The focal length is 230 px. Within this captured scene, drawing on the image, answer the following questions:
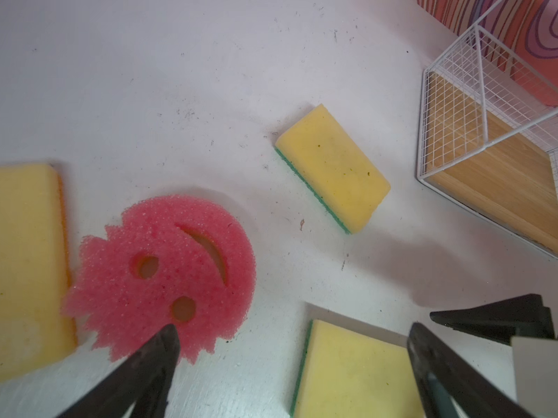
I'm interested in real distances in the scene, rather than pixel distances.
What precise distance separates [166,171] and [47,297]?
0.104 meters

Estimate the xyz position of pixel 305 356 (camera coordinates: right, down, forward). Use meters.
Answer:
(0.023, 0.115, 0.196)

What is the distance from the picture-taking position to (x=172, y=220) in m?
0.157

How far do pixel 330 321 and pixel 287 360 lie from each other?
0.049 m

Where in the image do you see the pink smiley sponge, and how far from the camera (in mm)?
(162, 275), 147 mm

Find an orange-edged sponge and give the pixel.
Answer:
[9,271]

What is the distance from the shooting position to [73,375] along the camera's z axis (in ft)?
0.497

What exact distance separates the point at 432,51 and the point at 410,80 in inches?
4.26

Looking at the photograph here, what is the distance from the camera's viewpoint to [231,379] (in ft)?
0.577

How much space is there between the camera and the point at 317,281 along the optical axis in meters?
0.215

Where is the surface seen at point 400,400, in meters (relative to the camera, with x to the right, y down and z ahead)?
(0.101, 0.148, 0.189)

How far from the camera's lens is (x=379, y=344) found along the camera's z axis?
19.7 cm

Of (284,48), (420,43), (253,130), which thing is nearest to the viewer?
(253,130)

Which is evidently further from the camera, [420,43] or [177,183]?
[420,43]

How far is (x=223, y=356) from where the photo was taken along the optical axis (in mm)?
178

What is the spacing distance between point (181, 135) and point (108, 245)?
0.351 feet

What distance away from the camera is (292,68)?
0.274m

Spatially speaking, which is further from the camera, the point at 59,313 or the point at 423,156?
the point at 423,156

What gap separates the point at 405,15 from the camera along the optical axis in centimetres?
39.1
